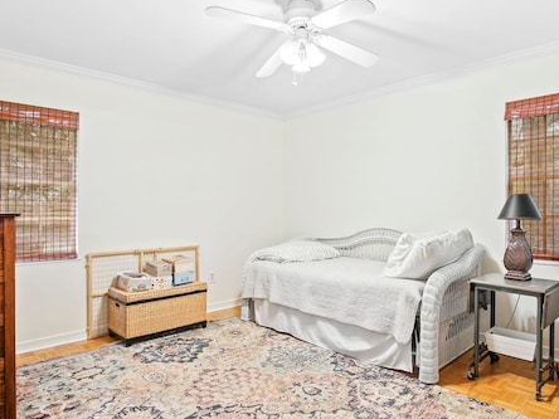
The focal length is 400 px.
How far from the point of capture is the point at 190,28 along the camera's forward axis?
9.42 ft

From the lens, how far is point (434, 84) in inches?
145

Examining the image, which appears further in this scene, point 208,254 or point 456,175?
point 208,254

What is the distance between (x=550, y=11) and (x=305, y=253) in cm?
281

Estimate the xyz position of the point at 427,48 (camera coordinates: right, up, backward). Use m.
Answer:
(1.18, 1.28, -3.07)

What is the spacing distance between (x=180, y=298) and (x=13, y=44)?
8.05ft

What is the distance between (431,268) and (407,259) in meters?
0.18

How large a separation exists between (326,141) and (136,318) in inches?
111

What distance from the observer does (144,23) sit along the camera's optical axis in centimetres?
282

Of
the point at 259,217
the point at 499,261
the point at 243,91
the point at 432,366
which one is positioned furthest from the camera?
the point at 259,217

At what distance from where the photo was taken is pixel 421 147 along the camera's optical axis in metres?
3.83

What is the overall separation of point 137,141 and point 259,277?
5.97 ft

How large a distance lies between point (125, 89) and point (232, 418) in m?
3.17

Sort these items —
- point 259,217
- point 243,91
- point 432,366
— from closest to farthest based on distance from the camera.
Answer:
point 432,366
point 243,91
point 259,217

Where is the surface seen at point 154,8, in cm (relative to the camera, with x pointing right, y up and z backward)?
(-79, 128, -261)

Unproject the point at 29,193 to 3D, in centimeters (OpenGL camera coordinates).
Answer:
(-209, 14, -352)

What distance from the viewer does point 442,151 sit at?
144 inches

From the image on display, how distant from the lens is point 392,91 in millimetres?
4032

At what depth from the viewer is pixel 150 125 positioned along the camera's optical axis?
4.17m

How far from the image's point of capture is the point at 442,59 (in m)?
3.30

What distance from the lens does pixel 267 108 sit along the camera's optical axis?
16.5ft

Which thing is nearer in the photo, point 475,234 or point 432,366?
point 432,366

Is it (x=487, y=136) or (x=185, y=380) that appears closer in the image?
(x=185, y=380)
